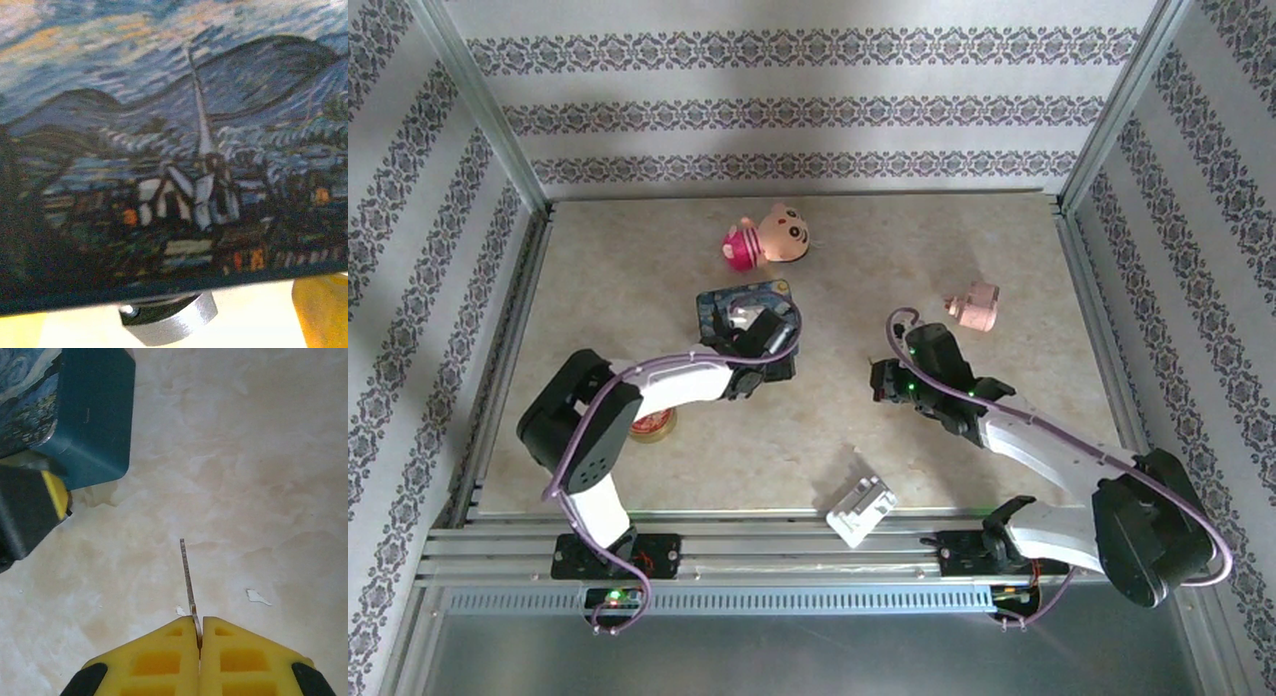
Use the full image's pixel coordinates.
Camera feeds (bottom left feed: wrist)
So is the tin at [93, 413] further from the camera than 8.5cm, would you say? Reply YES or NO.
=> YES.
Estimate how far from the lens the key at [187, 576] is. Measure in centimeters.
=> 19.1cm, roughly.
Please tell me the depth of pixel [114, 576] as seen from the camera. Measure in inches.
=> 9.0in, roughly.
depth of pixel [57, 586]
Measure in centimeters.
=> The depth is 26.0cm.
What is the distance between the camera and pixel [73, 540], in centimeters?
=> Roughly 26.3cm from the viewpoint.
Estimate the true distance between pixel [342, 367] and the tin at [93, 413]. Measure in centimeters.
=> That's roughly 16.9cm.
